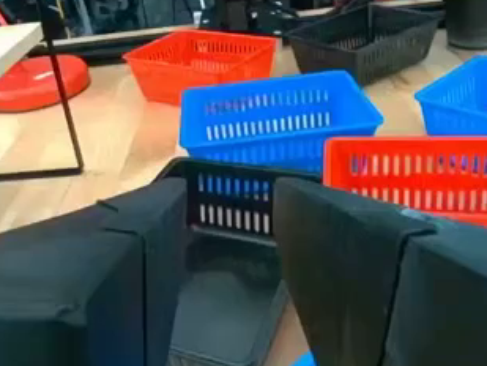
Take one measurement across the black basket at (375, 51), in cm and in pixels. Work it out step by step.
Real size ≈ 18.9 cm
Edge pixels: (298, 67), (438, 19)
Size in the image = √((438 - 298)² + (67 - 19)²) = 148 px
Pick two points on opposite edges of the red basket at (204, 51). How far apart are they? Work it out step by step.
Real size ≈ 17.6 cm
Edge pixels: (138, 80), (273, 38)
Size in the image = √((273 - 138)² + (80 - 38)²) = 141 px
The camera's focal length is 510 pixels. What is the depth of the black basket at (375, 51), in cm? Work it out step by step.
Distance from the camera = focal length · real size / size in the image = 510 · 18.9 / 148 = 65.1 cm
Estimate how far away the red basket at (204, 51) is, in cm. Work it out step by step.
Distance from the camera = focal length · real size / size in the image = 510 · 17.6 / 141 = 63.7 cm
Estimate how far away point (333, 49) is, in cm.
59.6
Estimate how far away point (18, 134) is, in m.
0.61
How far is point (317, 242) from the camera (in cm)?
8.4
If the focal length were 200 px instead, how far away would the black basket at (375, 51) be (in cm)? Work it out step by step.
Distance from the camera = focal length · real size / size in the image = 200 · 18.9 / 148 = 25.5 cm
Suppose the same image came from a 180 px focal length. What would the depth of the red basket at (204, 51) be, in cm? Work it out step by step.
Distance from the camera = focal length · real size / size in the image = 180 · 17.6 / 141 = 22.5 cm
